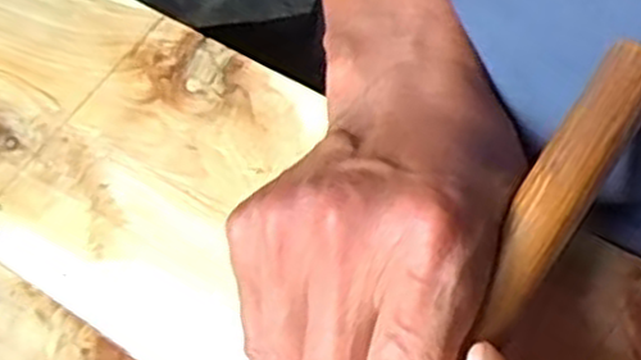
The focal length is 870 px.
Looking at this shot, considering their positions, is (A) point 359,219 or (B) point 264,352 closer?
(A) point 359,219

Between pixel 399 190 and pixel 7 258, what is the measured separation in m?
0.182

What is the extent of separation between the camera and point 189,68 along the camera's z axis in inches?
14.68

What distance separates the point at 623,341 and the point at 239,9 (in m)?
1.002

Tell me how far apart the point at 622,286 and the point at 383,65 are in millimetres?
113

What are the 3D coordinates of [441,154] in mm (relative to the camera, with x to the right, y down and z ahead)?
(34, -7, 246)

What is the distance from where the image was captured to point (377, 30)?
0.311 m

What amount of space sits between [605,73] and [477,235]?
6.1 centimetres

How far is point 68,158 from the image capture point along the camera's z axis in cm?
35.8

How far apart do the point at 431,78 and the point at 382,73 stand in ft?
0.058

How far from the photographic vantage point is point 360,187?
0.768 ft

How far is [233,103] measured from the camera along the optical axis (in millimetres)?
362

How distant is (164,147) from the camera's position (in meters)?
0.354

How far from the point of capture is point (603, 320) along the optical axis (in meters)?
0.296

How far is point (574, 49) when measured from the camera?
0.875 ft

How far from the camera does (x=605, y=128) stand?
9.27 inches

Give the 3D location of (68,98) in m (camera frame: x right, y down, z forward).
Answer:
(-0.107, -0.035, 0.374)

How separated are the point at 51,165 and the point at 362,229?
0.584ft

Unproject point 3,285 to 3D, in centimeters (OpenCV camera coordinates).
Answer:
(-12.0, 4.0, 33.3)
